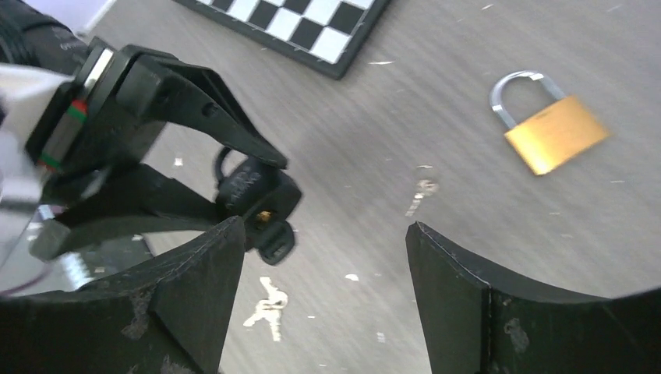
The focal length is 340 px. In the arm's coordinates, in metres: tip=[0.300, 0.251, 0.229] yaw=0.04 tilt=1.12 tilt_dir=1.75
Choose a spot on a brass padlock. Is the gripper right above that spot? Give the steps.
Brass padlock: at (563, 130)
Where the gripper would land: (387, 246)
Offset right in the picture ≈ 0.166 m
Offset up in the picture ≈ 0.101 m
Picture right, in the arm's axes = (cos(yaw), sin(yaw)) = (cos(0.04), sin(0.04)) = (0.999, 0.040)
Picture up, in the arm's axes = (-sin(yaw), cos(yaw)) = (-0.040, 0.999)
Move = offset right × picture right + offset up × picture up = 0.166 × (0.999, 0.040) + 0.101 × (-0.040, 0.999) = (0.162, 0.108) m
Target = tip + move = (0.300, 0.251) + (0.162, 0.108) = (0.462, 0.359) m
Distance to move = √(0.162² + 0.108²) = 0.195 m
Lined up (within 0.02 m)? 0.195 ≥ 0.02, so no
